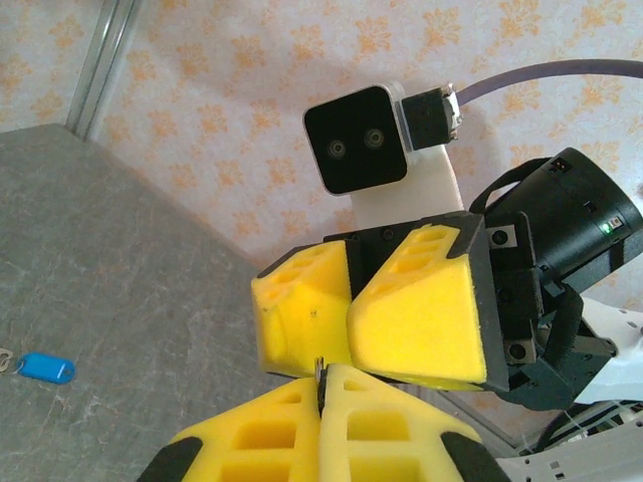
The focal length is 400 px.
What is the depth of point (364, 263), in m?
0.18
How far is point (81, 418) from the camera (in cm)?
37.3
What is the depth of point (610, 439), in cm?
38.5
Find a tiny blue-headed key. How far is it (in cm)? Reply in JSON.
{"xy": [36, 366], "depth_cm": 37.4}
